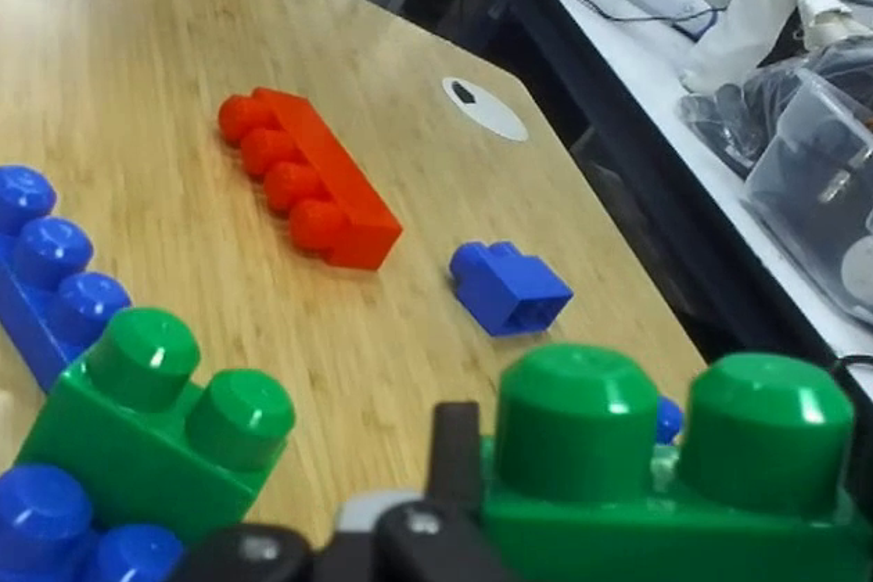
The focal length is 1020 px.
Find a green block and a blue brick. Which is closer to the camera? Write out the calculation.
Green block: at (172, 444), depth ≈ 27.5 cm
Blue brick: at (510, 288), depth ≈ 59.1 cm
Comparison: 27.5 < 59.1
Closer: green block
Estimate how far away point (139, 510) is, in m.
0.284
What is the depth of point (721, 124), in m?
1.183
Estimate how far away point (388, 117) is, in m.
0.765
